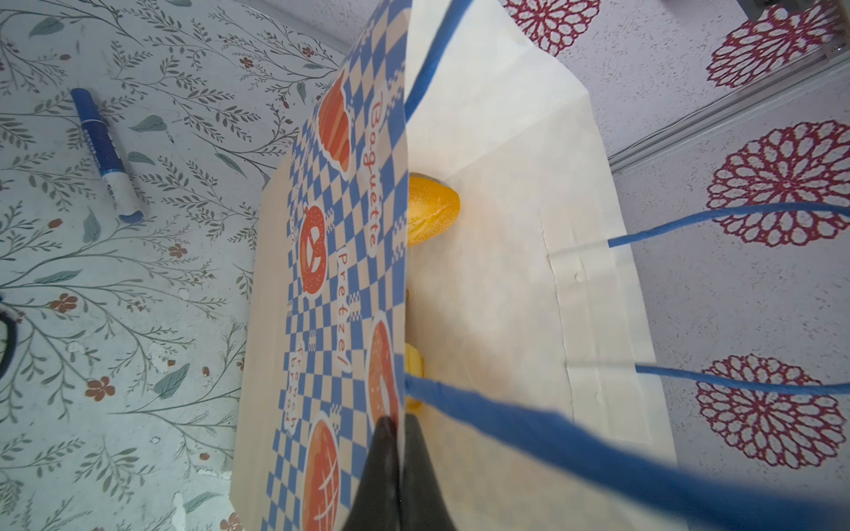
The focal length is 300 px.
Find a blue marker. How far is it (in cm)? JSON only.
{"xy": [128, 205], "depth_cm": 27.9}
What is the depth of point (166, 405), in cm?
27.2
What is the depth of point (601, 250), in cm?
21.0
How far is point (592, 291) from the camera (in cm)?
21.1
